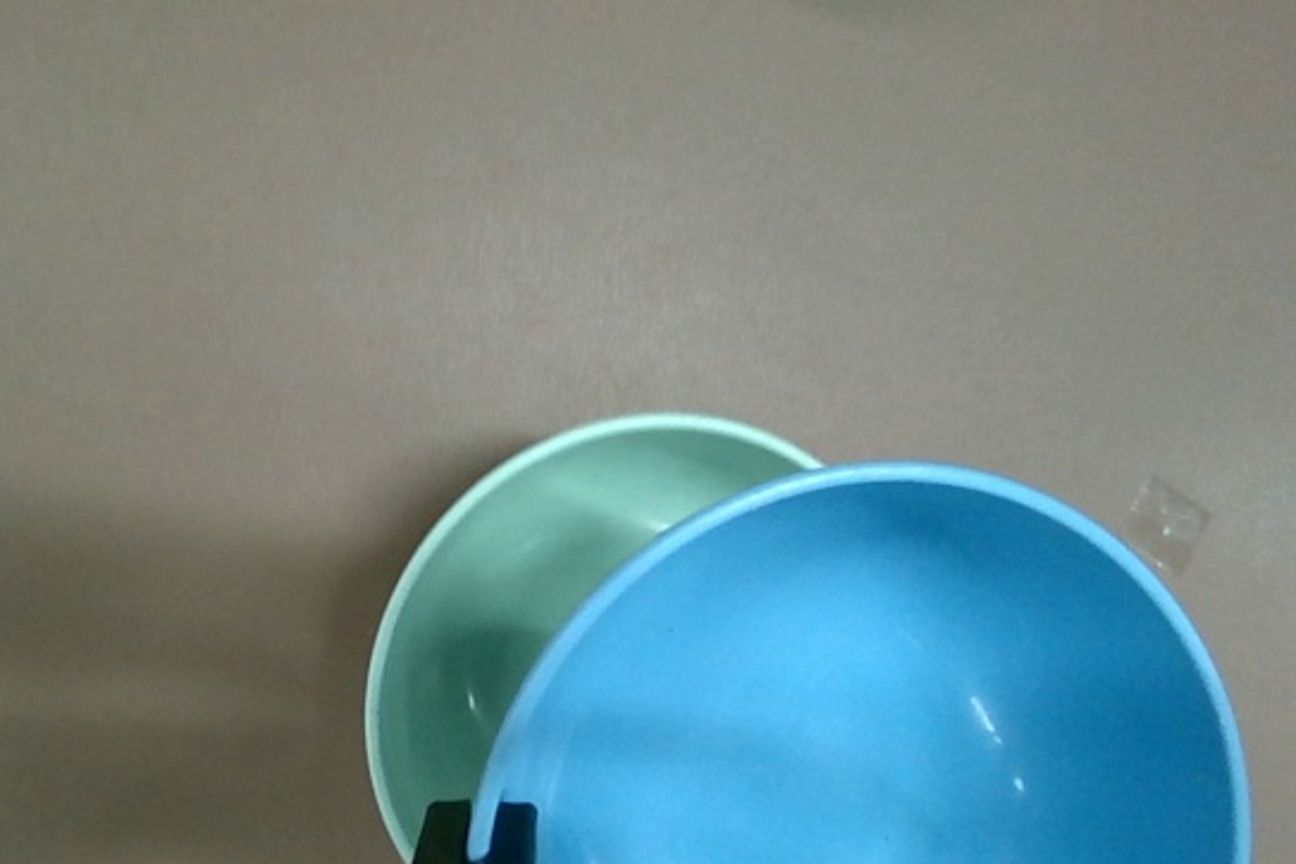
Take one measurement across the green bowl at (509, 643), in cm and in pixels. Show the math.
Actual size ≈ 10.1 cm
Opposite edges: (366, 744), (705, 419)
Apparent size = √((705 − 366)² + (744 − 419)²) = 470 px
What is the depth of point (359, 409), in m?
0.25
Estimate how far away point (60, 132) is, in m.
0.22
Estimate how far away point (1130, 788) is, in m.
0.15
